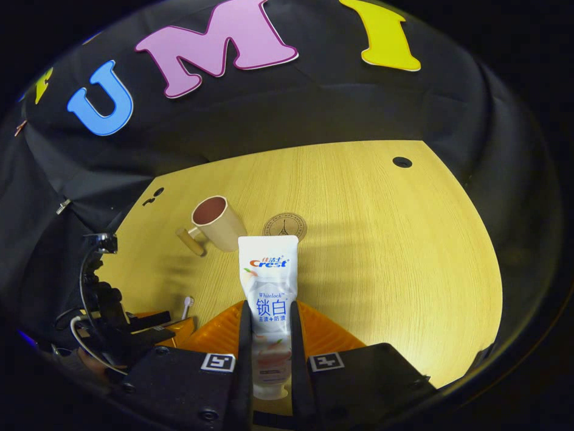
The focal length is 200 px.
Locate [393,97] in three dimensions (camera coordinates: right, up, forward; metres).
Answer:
(0.305, 0.366, 0.387)

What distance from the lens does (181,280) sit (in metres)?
0.355

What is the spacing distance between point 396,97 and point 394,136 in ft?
0.531

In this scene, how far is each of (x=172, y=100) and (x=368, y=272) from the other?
2.153 feet

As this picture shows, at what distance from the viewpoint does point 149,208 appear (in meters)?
0.608

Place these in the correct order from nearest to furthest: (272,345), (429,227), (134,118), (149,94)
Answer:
(272,345)
(429,227)
(149,94)
(134,118)

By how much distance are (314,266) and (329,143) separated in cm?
45.4

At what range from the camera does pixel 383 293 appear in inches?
9.96

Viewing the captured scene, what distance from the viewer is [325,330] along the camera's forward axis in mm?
93

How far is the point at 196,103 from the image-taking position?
0.416 meters

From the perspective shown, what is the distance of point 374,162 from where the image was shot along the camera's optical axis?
1.555ft

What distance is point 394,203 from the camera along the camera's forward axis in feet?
1.205

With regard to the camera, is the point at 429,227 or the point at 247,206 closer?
the point at 429,227

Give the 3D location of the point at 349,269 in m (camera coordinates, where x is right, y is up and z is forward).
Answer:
(0.105, -0.099, 0.299)

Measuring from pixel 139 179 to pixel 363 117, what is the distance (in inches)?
37.46

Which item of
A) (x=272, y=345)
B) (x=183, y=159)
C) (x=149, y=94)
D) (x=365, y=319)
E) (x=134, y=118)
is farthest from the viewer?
(x=183, y=159)

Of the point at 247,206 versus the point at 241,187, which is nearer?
the point at 247,206

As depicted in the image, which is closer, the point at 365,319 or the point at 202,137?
the point at 365,319

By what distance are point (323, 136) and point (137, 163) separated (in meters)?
0.728

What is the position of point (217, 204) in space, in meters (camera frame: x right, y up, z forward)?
(-0.139, 0.026, 0.375)

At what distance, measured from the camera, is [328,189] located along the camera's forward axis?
0.444m

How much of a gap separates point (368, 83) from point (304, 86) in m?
0.171

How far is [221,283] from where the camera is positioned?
1.091ft
